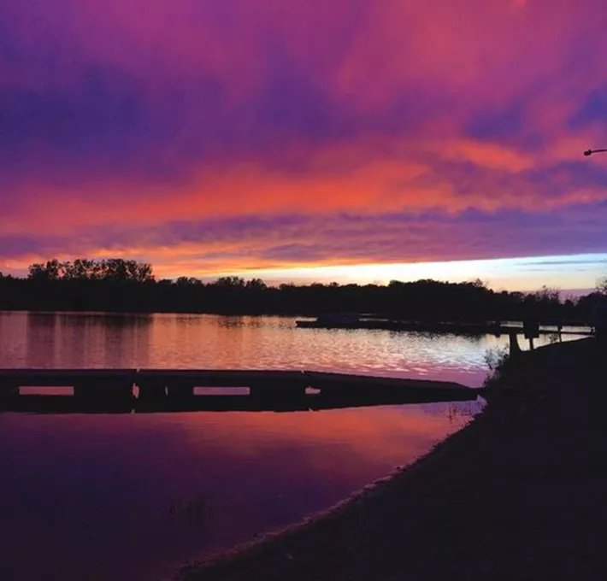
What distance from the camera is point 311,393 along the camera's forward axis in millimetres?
27172

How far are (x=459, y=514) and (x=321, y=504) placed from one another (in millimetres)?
3483

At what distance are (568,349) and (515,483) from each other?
2572 centimetres

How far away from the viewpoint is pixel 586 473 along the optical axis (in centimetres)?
934

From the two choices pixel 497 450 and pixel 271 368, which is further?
pixel 271 368

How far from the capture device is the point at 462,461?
11.3 m

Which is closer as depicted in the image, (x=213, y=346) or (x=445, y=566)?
(x=445, y=566)

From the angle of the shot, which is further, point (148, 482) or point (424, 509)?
point (148, 482)

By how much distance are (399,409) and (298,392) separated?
461 centimetres

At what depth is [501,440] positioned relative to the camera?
1284 centimetres

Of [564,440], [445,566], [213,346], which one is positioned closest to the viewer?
[445,566]

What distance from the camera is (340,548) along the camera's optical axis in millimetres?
7352

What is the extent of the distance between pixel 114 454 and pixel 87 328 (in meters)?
62.7

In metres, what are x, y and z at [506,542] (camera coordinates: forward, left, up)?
(6.82, -2.13, -2.65)

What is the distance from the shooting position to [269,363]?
39.7 m

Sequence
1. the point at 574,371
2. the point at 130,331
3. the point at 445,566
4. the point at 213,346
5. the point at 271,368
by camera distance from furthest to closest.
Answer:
the point at 130,331 → the point at 213,346 → the point at 271,368 → the point at 574,371 → the point at 445,566

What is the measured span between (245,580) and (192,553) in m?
2.23

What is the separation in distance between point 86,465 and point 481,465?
8137mm

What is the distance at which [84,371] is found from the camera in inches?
1003

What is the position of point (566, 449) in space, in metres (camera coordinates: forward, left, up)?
(11.04, -4.46, -2.71)

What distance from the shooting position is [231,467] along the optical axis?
1349cm

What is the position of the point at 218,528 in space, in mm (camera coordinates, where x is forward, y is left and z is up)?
(9594, 1256, -3514)

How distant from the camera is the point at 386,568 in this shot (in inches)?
251
